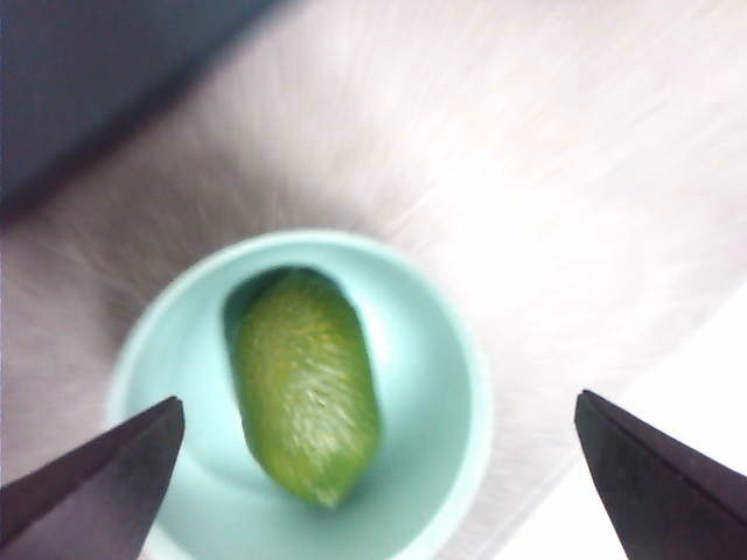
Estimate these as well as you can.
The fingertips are 4.3 inches off the work surface.
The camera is 9.1 inches above the work surface.
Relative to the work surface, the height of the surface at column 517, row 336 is 0.0 inches.
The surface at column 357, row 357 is 1.7 inches above the work surface.
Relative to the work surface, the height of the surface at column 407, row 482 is 1.5 inches.
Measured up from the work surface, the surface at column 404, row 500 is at 1.6 inches.
